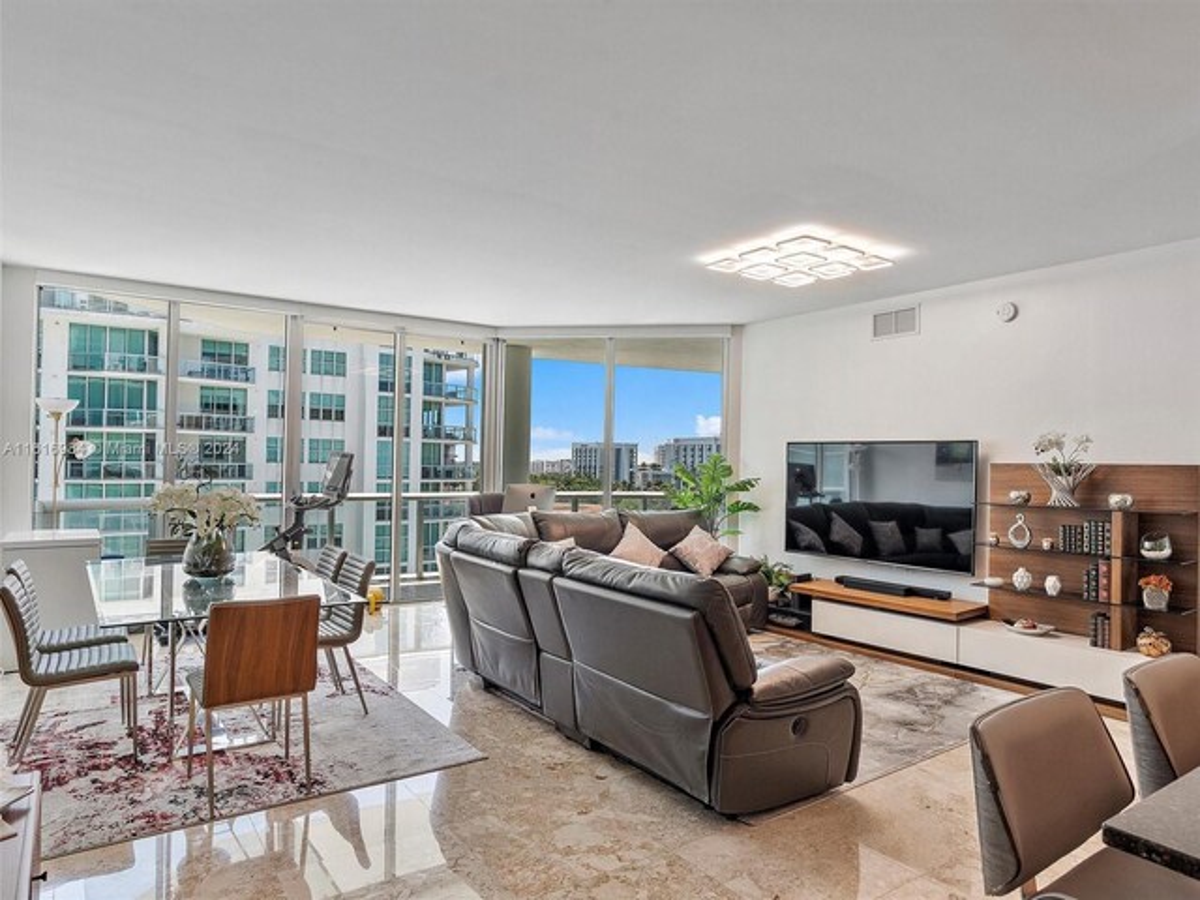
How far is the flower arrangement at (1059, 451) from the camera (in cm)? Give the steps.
Edge pixels: (1033, 448), (1091, 448)
True size ≈ 37.5 cm
Apparent size = 1091 - 1033 = 58 px
Focal length ≈ 760 px
Depth = focal length * true size / apparent size = 760 * 37.5 / 58 = 491.4 cm
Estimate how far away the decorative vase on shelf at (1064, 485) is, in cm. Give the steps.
Edge pixels: (1034, 469), (1094, 469)
True size ≈ 38.1 cm
Apparent size = 1094 - 1034 = 60 px
Depth = focal length * true size / apparent size = 760 * 38.1 / 60 = 482.6 cm
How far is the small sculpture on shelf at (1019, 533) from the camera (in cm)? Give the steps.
Edge pixels: (1019, 512), (1019, 548)
True size ≈ 24.3 cm
Apparent size = 548 - 512 = 36 px
Depth = focal length * true size / apparent size = 760 * 24.3 / 36 = 513.0 cm
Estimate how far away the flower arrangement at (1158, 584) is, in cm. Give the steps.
Edge pixels: (1139, 580), (1173, 585)
True size ≈ 19.9 cm
Apparent size = sqrt((1173 - 1139)^2 + (585 - 580)^2) = 34 px
Depth = focal length * true size / apparent size = 760 * 19.9 / 34 = 444.8 cm
